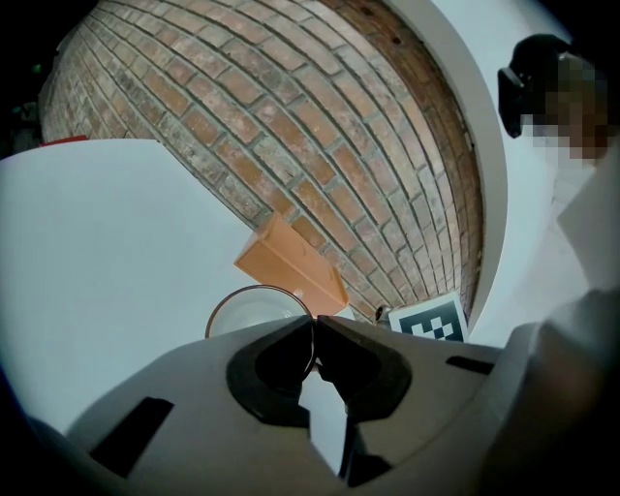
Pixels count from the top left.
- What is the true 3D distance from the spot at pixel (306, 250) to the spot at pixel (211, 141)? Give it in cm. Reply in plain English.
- It comes to 31.8 cm.
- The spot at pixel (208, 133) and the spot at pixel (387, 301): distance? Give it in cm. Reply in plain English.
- Around 76.8 cm.
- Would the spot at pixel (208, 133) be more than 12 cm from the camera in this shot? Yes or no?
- Yes
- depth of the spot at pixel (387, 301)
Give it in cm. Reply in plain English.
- The camera is 53.6 cm from the spot at pixel (387, 301).
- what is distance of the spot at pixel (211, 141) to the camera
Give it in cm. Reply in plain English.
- Approximately 23.2 cm.
